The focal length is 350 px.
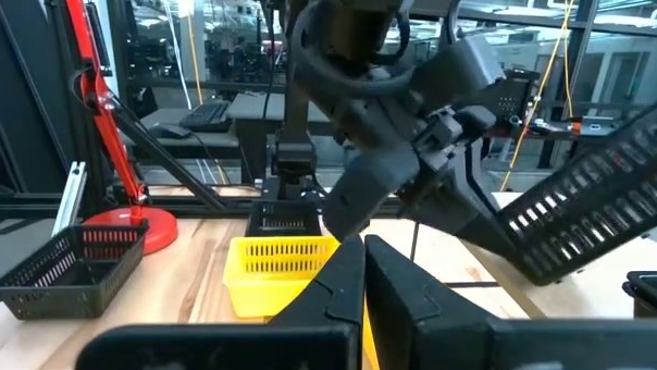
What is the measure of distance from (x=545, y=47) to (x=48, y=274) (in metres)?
4.330

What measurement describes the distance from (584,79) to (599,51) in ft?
1.011

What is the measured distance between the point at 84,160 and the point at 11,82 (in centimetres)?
246.7

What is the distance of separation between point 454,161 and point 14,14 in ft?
10.697

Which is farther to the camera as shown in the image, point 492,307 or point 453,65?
point 492,307

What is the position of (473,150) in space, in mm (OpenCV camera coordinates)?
(88, -21, 213)

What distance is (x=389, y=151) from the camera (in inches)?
7.91

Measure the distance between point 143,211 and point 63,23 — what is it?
0.320 meters

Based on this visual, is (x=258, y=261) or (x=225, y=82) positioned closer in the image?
(x=258, y=261)

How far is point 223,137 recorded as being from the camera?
1138 millimetres

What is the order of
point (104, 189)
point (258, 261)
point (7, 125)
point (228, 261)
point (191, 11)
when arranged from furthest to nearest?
1. point (191, 11)
2. point (7, 125)
3. point (104, 189)
4. point (258, 261)
5. point (228, 261)

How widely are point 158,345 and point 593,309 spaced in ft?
0.966

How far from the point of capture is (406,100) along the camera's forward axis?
0.666 feet

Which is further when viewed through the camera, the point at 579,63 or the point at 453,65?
the point at 579,63

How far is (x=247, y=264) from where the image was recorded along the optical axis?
507 mm

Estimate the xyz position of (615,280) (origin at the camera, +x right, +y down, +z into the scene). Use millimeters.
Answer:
(231, 77, 277)

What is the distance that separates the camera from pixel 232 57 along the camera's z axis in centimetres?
337.1

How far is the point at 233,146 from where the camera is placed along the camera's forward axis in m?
1.104

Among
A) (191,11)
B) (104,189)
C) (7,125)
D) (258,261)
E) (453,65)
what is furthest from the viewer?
(191,11)

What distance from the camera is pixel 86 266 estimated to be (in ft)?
1.705

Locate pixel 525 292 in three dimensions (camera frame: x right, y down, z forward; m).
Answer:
(0.146, 0.079, 0.255)

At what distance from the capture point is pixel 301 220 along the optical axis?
2.179 ft

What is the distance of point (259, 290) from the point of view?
40.4 cm
